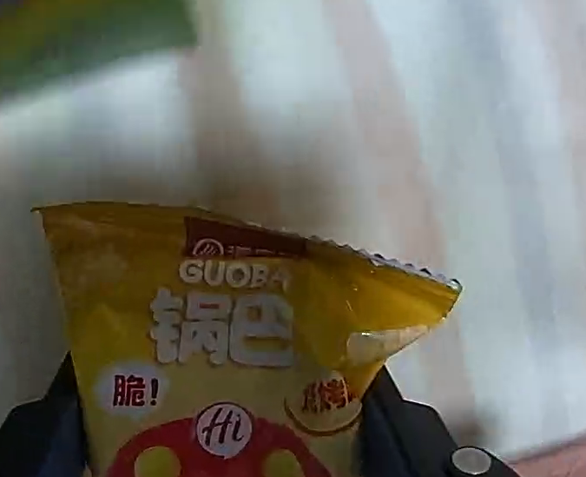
Q1. What is the distance between the camera and the spot at (x=386, y=339)?
A1. Close to 9.1 cm.

Q2. Of the two, the spot at (x=283, y=297) and the spot at (x=186, y=141), which is closest to the camera?
A2. The spot at (x=283, y=297) is the nearer one.

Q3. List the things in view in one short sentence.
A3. There is a Guoba snack bag between dark gripper fingers, a blurry green object in the top left corner, and a pale striped surface behind them.

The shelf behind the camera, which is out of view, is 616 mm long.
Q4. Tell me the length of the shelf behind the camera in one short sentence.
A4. The shelf behind the camera is 616 mm long.

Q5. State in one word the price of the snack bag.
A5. Unknown

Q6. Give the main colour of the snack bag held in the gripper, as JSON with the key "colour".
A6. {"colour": "yellow"}

Q7. For this photo, is the spot at (x=491, y=310) or the yellow Guoba crisp bag at (x=225, y=393) closer to the camera?
A7. The yellow Guoba crisp bag at (x=225, y=393) is nearer.

